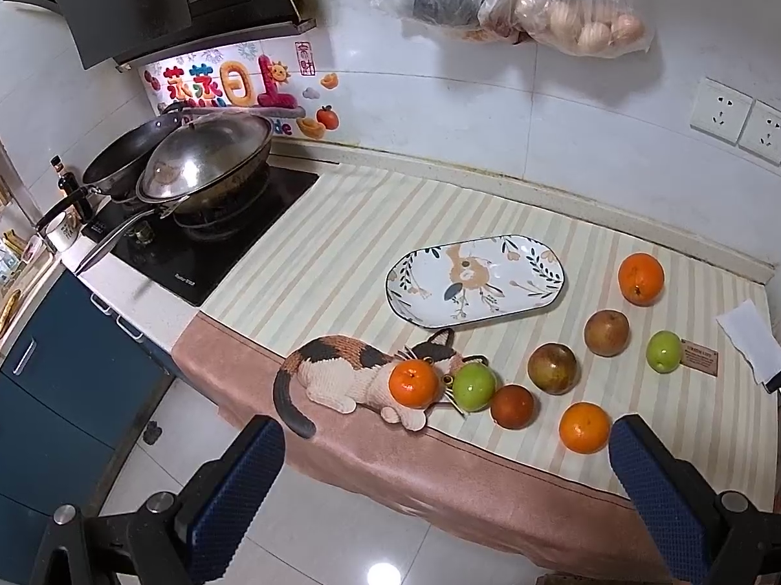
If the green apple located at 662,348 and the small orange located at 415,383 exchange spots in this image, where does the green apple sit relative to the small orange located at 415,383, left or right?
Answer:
left
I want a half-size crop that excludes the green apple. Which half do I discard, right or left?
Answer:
right
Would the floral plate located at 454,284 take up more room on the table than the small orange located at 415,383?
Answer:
yes
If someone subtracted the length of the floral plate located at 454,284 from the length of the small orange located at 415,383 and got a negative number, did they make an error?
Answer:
no
